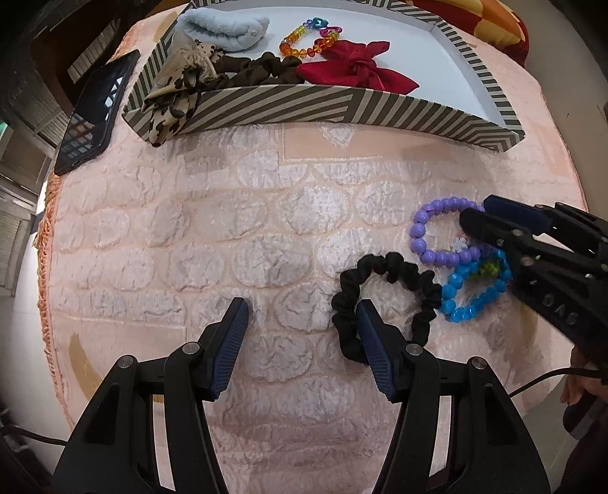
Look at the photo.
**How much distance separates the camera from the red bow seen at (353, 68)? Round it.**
13cm.

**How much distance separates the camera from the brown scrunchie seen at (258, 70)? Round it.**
12cm.

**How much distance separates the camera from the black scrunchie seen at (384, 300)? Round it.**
13cm.

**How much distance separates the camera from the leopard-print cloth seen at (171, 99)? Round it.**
8cm.

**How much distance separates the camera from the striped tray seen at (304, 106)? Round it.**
12cm.

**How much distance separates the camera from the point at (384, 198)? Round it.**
14cm.

